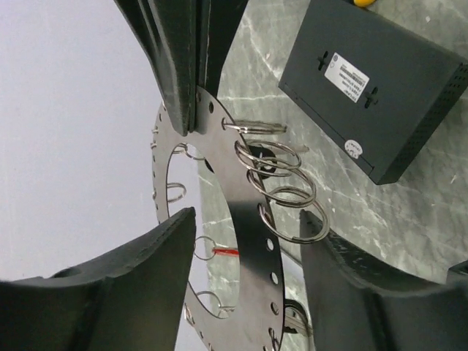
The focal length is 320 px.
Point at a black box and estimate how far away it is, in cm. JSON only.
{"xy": [401, 78], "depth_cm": 21.9}
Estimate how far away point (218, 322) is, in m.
0.151
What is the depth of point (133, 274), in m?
0.077
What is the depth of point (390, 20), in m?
0.230
